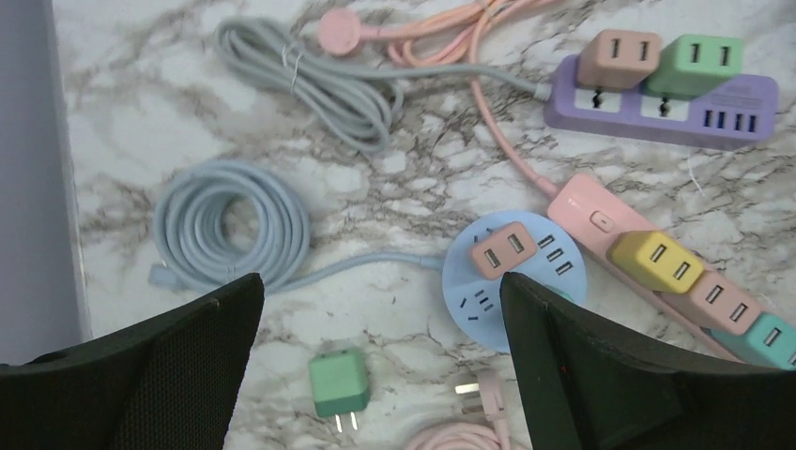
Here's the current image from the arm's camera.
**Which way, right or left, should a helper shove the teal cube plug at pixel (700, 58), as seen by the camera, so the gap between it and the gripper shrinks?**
left

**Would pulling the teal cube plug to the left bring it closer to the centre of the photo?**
yes

